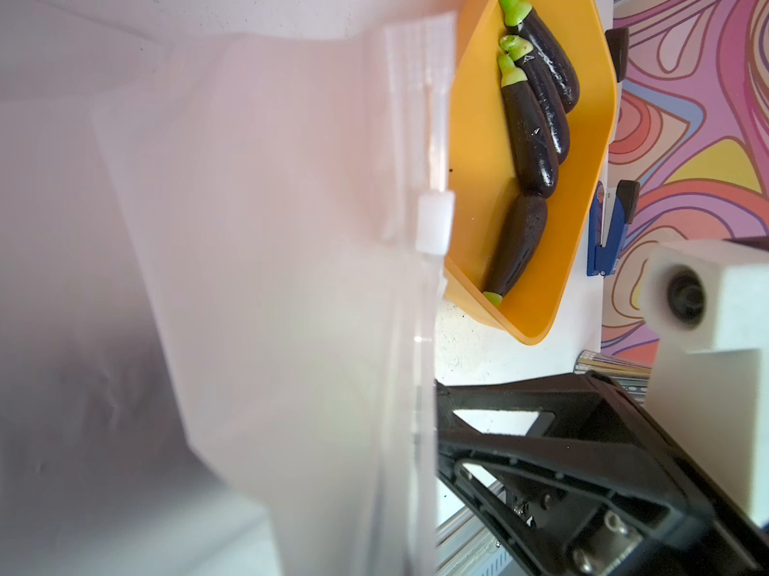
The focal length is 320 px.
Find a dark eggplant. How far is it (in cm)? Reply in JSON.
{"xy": [526, 221], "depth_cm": 36.8}
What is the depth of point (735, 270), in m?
0.094
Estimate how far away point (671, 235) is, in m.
0.576
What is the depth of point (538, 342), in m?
0.323
